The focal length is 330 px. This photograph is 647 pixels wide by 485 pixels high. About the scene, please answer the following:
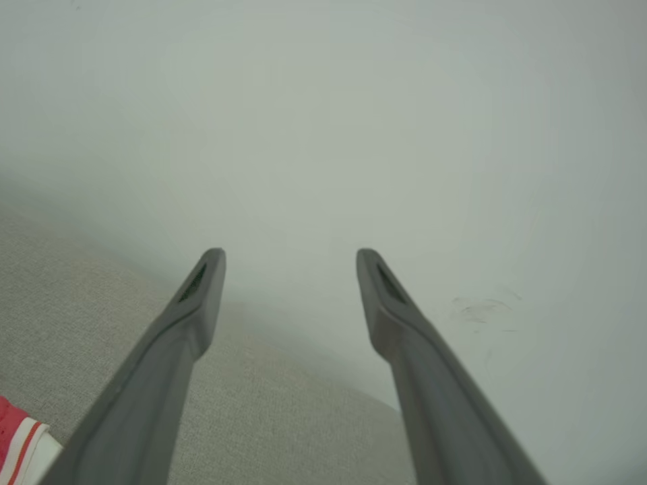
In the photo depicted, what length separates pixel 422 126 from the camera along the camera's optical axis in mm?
454

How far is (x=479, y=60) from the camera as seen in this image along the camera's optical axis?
420 millimetres

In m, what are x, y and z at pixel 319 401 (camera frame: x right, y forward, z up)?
(-0.005, 0.395, -0.190)

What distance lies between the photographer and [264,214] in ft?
1.69

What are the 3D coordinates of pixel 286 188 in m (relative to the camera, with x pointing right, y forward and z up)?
(-0.058, 0.497, 0.082)

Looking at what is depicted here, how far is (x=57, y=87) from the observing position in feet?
1.50

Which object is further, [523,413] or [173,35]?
[523,413]

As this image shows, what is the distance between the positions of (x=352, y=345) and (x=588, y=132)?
1.524ft

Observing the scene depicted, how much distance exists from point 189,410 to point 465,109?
47.4 cm

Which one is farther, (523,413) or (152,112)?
(523,413)

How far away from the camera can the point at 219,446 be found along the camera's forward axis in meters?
0.28

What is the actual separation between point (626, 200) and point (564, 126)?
14.3cm

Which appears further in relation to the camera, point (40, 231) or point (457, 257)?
point (457, 257)

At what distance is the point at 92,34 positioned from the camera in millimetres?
424

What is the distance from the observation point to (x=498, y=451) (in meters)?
0.06

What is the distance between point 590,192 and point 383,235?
0.28 m

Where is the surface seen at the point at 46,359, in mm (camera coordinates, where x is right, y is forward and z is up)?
(-241, 256, -103)

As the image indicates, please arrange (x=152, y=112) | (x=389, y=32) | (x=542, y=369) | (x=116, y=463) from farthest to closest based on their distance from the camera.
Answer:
(x=542, y=369)
(x=152, y=112)
(x=389, y=32)
(x=116, y=463)

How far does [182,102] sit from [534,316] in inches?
25.15

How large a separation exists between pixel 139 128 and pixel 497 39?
0.50 metres

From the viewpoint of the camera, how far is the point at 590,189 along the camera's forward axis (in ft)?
1.56

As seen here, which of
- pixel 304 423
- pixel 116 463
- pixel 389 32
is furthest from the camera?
pixel 389 32

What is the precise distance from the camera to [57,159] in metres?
0.50
